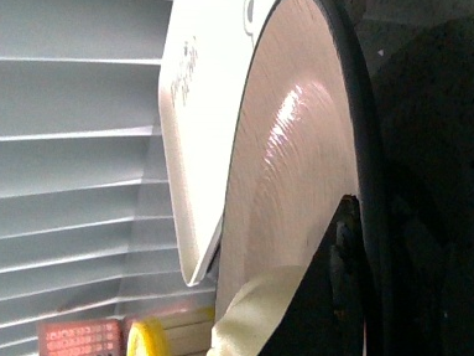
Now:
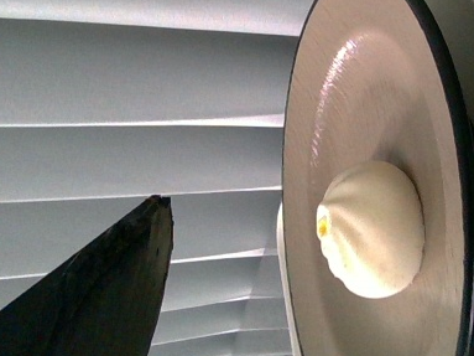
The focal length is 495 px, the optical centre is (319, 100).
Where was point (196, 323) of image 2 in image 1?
[90, 209]
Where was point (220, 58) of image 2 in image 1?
out of view
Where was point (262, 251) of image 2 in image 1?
[150, 129]
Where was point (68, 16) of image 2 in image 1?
out of view
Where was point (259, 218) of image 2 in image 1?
[145, 98]
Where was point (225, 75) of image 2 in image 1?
out of view
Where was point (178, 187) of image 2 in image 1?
[66, 54]
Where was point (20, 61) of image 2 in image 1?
out of view
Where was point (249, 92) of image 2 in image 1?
out of view
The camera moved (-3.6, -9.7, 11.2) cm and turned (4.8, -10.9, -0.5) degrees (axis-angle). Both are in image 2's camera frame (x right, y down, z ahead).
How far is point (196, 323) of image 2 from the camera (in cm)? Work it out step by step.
Same point in image 1: (90, 209)
Lens distortion: small
Without the rotation = (90, 209) rotated by (-4.8, 10.9, 0.5) degrees = (192, 243)
Shift in y = 243 − 323 = -80 px
Pixels from centre = 243 − 100 = 143 px
Depth = (focal length × move down − pixels from centre × move ahead) ÷ shift = (495 × (-9.7) − 143 × 11.2) ÷ (-80) = (-4801.5 − 1601.6) ÷ (-80) = -6403.1 ÷ (-80) = 80.0 cm
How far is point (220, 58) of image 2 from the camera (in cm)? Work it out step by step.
Same point in image 1: out of view, so can't triangulate
Estimated depth ≈ 43.3 cm
